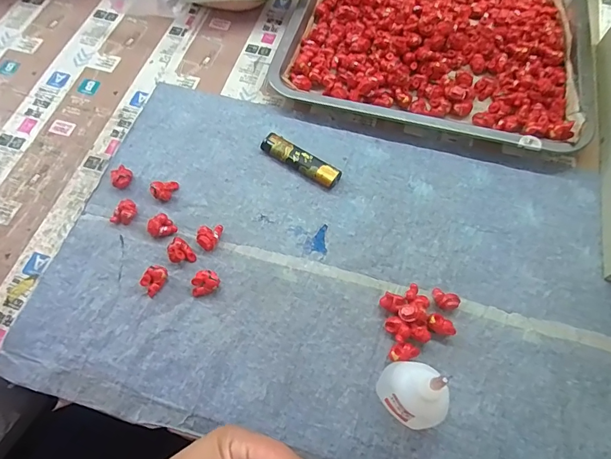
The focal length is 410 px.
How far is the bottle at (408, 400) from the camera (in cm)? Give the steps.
Edge pixels: (375, 391), (449, 391)
Actual size: about 4.7 cm
Apparent size = 449 - 375 = 74 px
Distance from the camera = focal length * actual size / apparent size = 410 * 4.7 / 74 = 26.0 cm
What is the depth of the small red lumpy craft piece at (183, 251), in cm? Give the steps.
Edge pixels: (167, 255), (196, 255)
Actual size: about 2.3 cm
Apparent size = 196 - 167 = 29 px
Distance from the camera = focal length * actual size / apparent size = 410 * 2.3 / 29 = 32.5 cm
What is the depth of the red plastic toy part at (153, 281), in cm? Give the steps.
Edge pixels: (166, 268), (147, 293)
Actual size: about 2.5 cm
Apparent size = sqrt((166 - 147)^2 + (293 - 268)^2) = 31 px
Distance from the camera = focal length * actual size / apparent size = 410 * 2.5 / 31 = 33.1 cm
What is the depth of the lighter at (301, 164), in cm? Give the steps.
Edge pixels: (263, 139), (338, 181)
Actual size: about 8.0 cm
Apparent size = sqrt((338 - 263)^2 + (181 - 139)^2) = 86 px
Distance from the camera = focal length * actual size / apparent size = 410 * 8.0 / 86 = 38.1 cm
